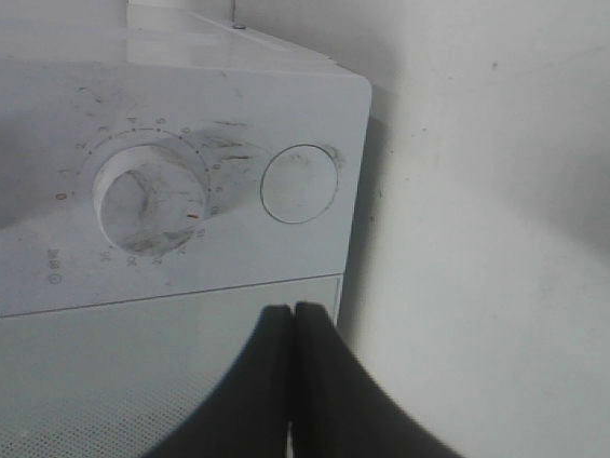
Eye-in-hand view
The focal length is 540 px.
Depth estimate for pixel (395, 115), please. Use centimetres. Use a full sentence.
=> The distance from the camera to pixel (395, 115) is 23.7 centimetres.
How far back from the lens is pixel (133, 425), in centimetres? Use a full sentence.
=> The distance from the camera to pixel (133, 425) is 24.3 centimetres.
Does pixel (395, 26) appear closer to the camera than pixel (572, 167) in this picture? Answer yes or no.
=> no
How far is pixel (162, 84) from me, looking through this camera, in centimetres? Use a full sentence.
=> Along the camera's viewing axis, pixel (162, 84) is 18.5 centimetres out.
What's the distance from my viewpoint to pixel (435, 296), in centimetres? Use a full sentence.
=> The z-distance from the camera to pixel (435, 296) is 22.1 centimetres.
what is distance between pixel (162, 84) and pixel (572, 167)
Use centimetres. Use a full sentence.
=> A string stretched from pixel (162, 84) to pixel (572, 167) would measure 13.4 centimetres.
Give the depth of pixel (119, 102) relative to the camera. Use centimetres. Use a full sentence.
=> From the viewpoint of this photo, pixel (119, 102) is 18.2 centimetres away.
